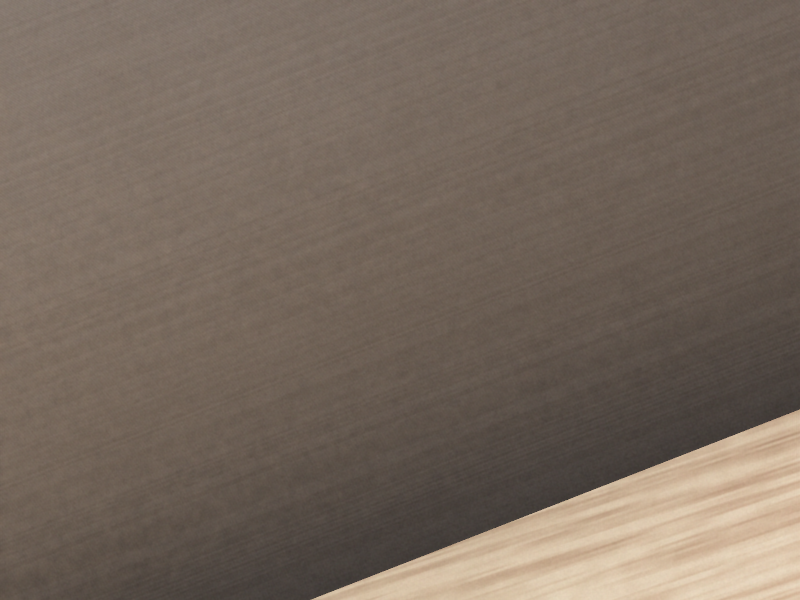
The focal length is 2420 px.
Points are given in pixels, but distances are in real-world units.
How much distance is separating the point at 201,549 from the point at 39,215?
0.354ft

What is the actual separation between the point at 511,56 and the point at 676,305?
87 millimetres

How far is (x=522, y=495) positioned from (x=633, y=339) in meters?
0.052

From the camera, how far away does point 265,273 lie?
55.5 cm

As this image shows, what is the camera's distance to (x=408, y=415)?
0.589 m

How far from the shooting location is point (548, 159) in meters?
0.557

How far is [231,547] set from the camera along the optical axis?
598 mm

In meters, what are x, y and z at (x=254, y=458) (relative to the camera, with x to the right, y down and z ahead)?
(-0.035, 0.038, 0.584)

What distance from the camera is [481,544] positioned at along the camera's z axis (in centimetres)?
61.4

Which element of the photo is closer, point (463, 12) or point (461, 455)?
point (463, 12)

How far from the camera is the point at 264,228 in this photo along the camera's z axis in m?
0.548

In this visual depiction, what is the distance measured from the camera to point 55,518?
1.901 ft

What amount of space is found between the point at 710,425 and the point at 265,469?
0.116 m

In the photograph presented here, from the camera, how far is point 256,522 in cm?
59.6

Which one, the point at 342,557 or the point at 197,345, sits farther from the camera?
the point at 342,557

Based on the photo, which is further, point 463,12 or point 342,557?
point 342,557

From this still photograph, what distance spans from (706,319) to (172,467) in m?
0.136

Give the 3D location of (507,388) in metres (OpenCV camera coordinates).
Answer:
(0.026, 0.022, 0.592)

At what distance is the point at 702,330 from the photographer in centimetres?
59.7

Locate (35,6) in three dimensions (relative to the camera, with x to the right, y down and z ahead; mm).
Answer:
(-76, -61, 502)

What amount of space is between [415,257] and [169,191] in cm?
6.3
